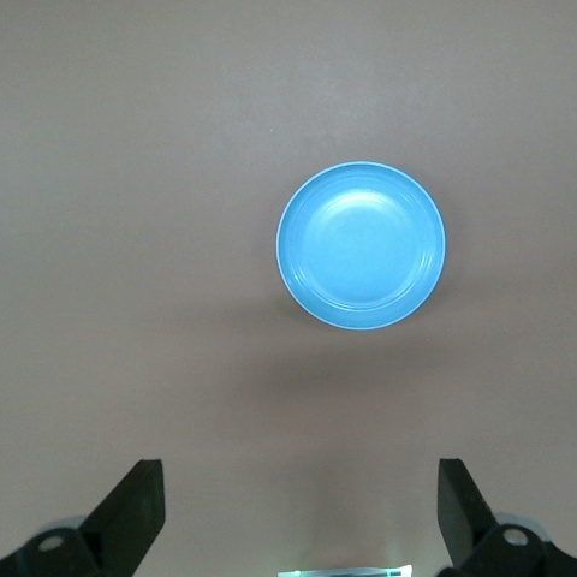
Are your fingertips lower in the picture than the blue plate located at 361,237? yes
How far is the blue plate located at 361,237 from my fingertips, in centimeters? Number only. 42
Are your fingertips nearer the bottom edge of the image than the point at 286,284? yes
